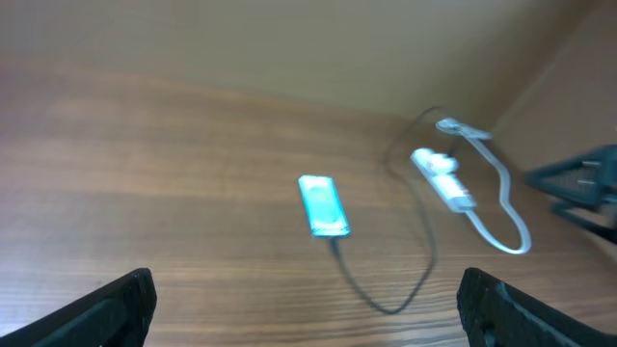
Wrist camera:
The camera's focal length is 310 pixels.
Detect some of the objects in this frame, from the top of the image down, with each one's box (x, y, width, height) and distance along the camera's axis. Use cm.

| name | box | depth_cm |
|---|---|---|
| white power strip | [411, 148, 65, 65] | 75.8 |
| light blue smartphone | [299, 175, 52, 62] | 57.3 |

